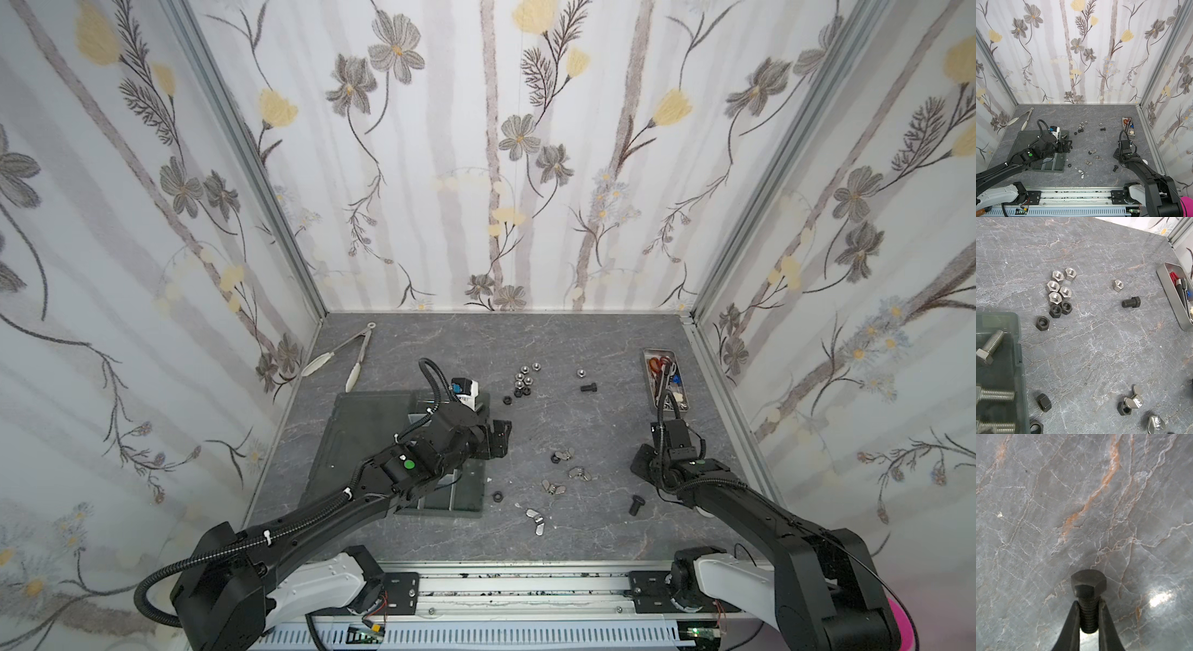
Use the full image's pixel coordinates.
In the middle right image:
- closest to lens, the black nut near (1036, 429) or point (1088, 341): black nut near (1036, 429)
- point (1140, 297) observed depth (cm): 45.9
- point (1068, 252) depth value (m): 0.420
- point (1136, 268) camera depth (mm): 512
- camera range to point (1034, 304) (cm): 31.6
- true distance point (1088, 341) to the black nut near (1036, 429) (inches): 6.4
